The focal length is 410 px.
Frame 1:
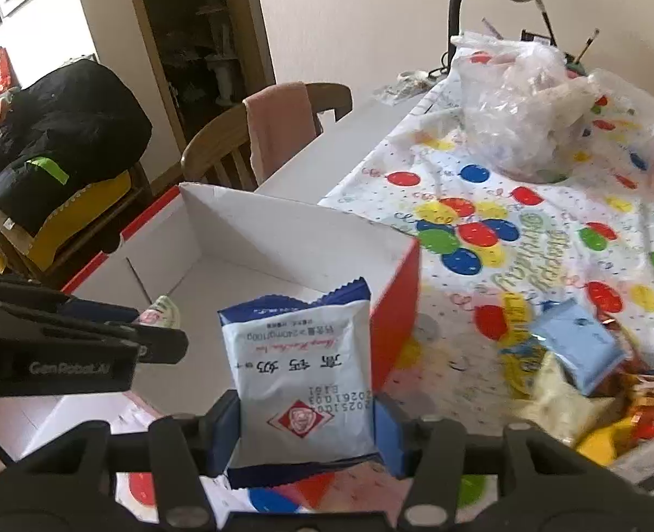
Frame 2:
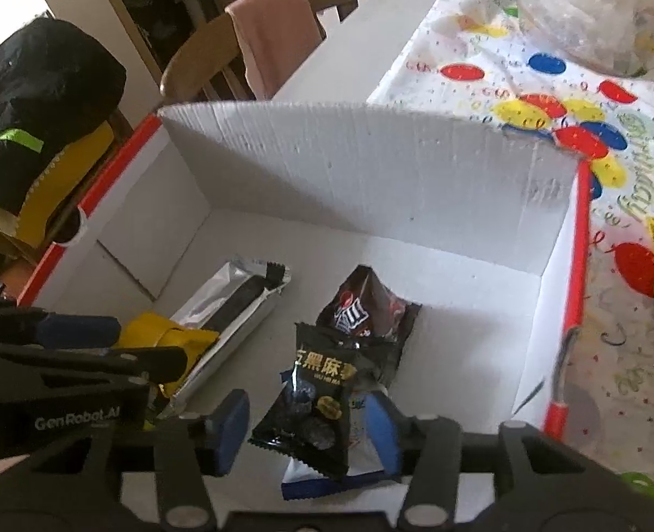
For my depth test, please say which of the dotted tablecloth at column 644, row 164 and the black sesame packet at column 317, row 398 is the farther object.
The dotted tablecloth
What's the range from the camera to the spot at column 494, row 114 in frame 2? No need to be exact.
Around 338 mm
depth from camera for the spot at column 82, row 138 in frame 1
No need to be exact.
Around 1436 mm
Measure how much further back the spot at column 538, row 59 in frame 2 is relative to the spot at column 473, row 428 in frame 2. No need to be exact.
Around 177 mm
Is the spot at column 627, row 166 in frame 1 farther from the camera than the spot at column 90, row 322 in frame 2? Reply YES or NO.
YES
